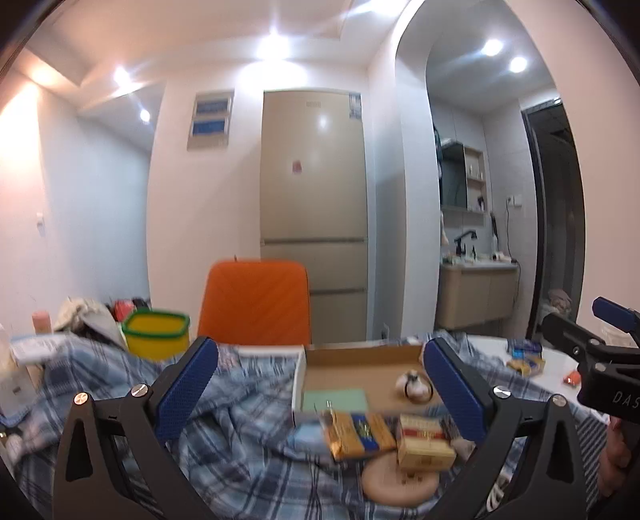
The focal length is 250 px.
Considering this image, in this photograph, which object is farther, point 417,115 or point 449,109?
point 449,109

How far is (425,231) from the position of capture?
4.223 feet

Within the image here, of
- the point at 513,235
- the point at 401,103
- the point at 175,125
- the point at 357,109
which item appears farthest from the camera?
the point at 513,235

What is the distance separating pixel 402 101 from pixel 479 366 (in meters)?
1.470

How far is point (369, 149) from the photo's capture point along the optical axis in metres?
1.630

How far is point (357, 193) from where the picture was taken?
1138mm

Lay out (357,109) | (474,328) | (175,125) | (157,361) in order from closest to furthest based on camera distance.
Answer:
(157,361), (357,109), (175,125), (474,328)

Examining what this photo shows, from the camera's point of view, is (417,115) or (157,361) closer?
(157,361)

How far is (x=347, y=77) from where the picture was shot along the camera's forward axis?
152.3cm

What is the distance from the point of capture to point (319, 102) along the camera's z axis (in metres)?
1.051

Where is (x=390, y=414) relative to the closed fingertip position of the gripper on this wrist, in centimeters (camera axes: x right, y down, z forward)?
(8.9, 14.8, 12.5)

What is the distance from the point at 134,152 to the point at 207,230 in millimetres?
2449

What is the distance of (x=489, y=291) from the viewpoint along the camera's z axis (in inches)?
54.83

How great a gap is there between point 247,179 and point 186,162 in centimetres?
48.2

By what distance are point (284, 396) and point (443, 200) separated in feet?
6.000

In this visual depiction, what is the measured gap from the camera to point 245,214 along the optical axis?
1551 mm

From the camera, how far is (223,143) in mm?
1463

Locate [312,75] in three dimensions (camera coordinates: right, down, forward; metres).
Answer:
(-0.053, -1.482, 1.483)

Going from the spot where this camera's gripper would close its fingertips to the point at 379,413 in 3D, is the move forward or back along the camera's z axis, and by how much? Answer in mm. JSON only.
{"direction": "forward", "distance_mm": 125}

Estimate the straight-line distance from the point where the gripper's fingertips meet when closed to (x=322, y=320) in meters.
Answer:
1.068

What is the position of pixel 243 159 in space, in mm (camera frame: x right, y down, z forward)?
(-516, -733, 1500)

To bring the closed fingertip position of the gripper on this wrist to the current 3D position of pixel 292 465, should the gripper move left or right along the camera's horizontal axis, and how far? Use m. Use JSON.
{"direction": "left", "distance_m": 0.029}

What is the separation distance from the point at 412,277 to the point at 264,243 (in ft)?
2.677

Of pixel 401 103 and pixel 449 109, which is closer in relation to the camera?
pixel 401 103

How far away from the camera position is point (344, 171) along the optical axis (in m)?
1.115

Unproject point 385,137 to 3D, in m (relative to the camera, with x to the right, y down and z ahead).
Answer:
(0.440, -0.861, 1.425)

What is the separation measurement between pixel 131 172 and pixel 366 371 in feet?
12.084
